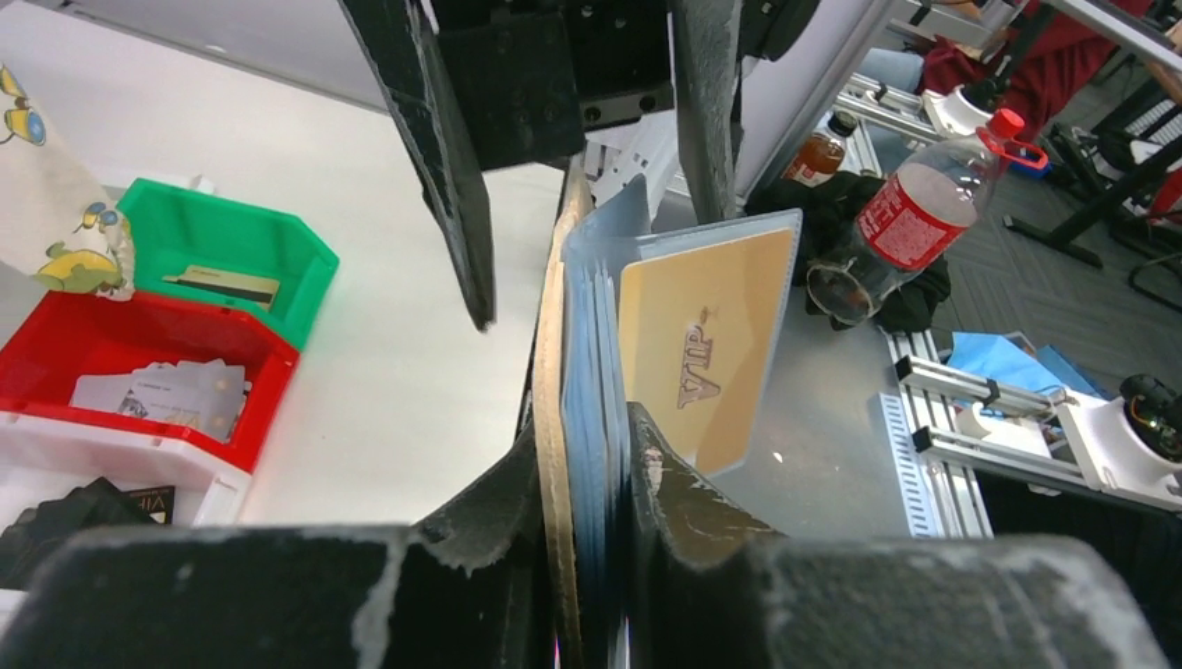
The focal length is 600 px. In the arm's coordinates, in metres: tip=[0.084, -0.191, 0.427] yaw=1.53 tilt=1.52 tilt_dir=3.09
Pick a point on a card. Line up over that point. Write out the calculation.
Card: pixel (703, 296)
Spot straight below the gripper: (445, 660)
Gap right in the picture ≈ 0.023 m
Gap up in the picture ≈ 0.025 m
Picture right, in the arm's axes = (cos(yaw), sin(yaw)) = (cos(1.53), sin(1.53)) = (0.041, 0.999)
Picture up, in the arm's axes = (-sin(yaw), cos(yaw)) = (-0.999, 0.041)
Move = gap right × picture right + gap up × picture up = 0.023 × (0.041, 0.999) + 0.025 × (-0.999, 0.041) = (-0.024, 0.024) m
Goal = tip + move = (0.084, -0.191) + (-0.024, 0.024) = (0.060, -0.167) m
Distance to move = √((-0.024)² + 0.024²) = 0.034 m
Already lined up (within 0.02 m)? 0.034 ≥ 0.02, so no
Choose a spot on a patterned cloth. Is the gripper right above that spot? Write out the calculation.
Patterned cloth: pixel (67, 247)
Spot straight below the gripper: (445, 660)
Gap right in the picture ≈ -0.280 m
Gap up in the picture ≈ 0.197 m
Picture right, in the arm's axes = (cos(yaw), sin(yaw)) = (cos(1.53), sin(1.53)) = (0.041, 0.999)
Picture up, in the arm's axes = (-sin(yaw), cos(yaw)) = (-0.999, 0.041)
Move = gap right × picture right + gap up × picture up = -0.280 × (0.041, 0.999) + 0.197 × (-0.999, 0.041) = (-0.208, -0.272) m
Goal = tip + move = (0.084, -0.191) + (-0.208, -0.272) = (-0.124, -0.463) m
Distance to move = √((-0.208)² + (-0.272)²) = 0.342 m
Lined up (within 0.02 m)? 0.342 ≥ 0.02, so no
